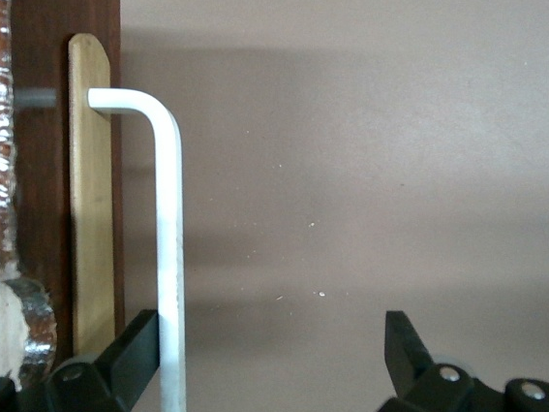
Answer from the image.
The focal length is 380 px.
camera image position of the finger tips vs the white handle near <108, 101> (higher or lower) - Lower
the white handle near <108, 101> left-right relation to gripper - Left
